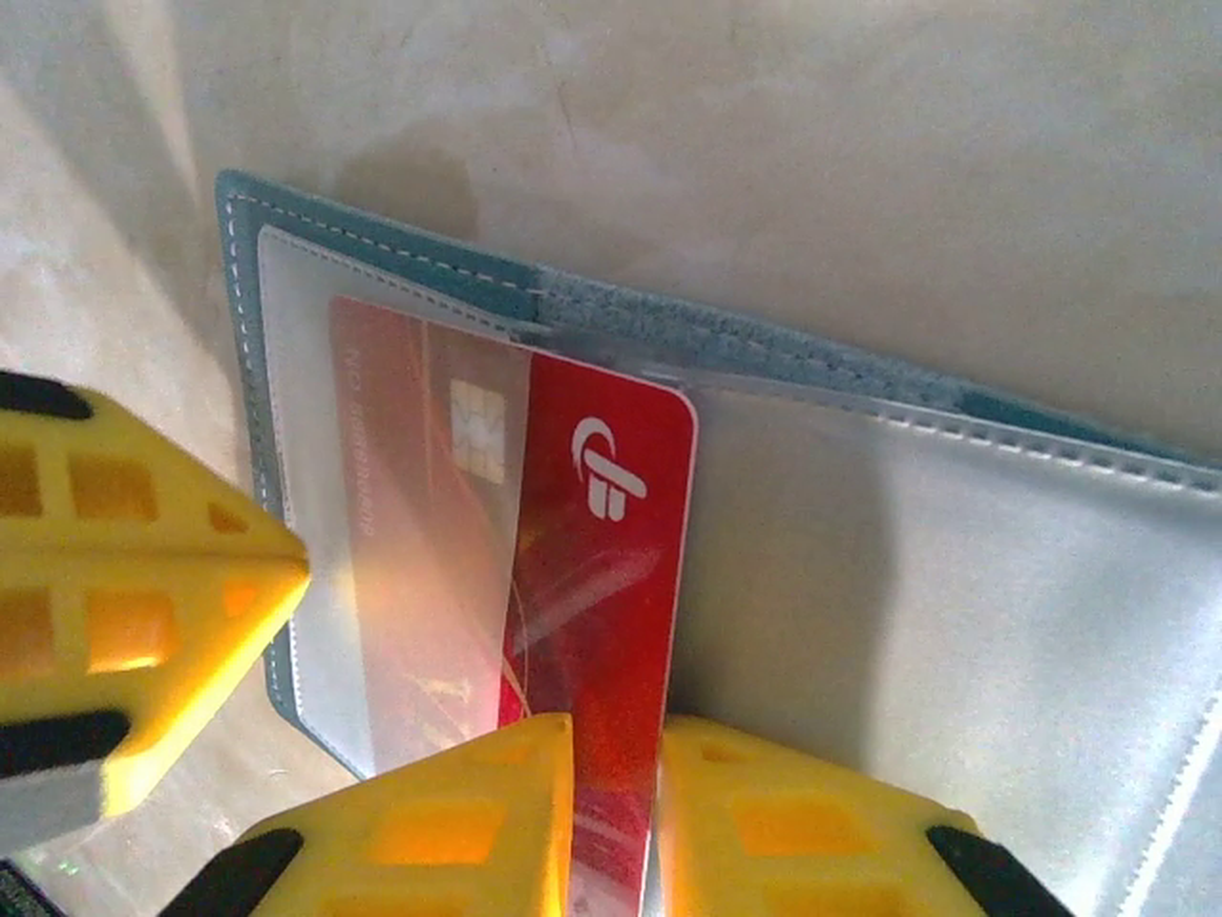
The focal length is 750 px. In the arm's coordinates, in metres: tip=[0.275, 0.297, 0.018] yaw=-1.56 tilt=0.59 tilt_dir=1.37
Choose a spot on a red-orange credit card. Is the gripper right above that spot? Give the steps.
Red-orange credit card: at (520, 482)
Spot straight below the gripper: (616, 750)
Error right in the image ≈ -0.015 m
Error up in the image ≈ 0.032 m
Image right, in the arm's axes = (cos(yaw), sin(yaw)) = (cos(-1.56), sin(-1.56)) = (0.011, -1.000)
Image up, in the arm's axes = (-sin(yaw), cos(yaw)) = (1.000, 0.011)
Move = error right × image right + error up × image up = -0.015 × (0.011, -1.000) + 0.032 × (1.000, 0.011) = (0.032, 0.015) m
Goal = tip + move = (0.275, 0.297) + (0.032, 0.015) = (0.307, 0.312) m
Distance to move = √(0.032² + 0.015²) = 0.035 m
Lined up (within 0.02 m)? 0.035 ≥ 0.02, so no
